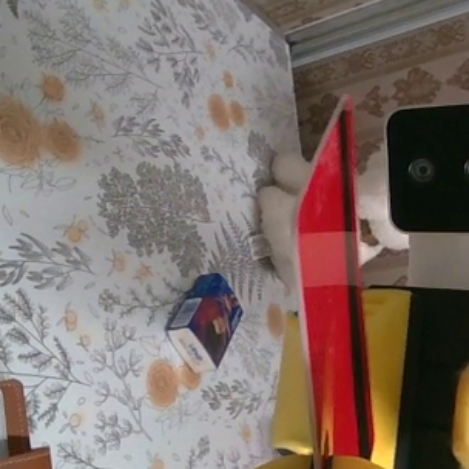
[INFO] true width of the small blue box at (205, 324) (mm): 59
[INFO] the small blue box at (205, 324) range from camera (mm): 513
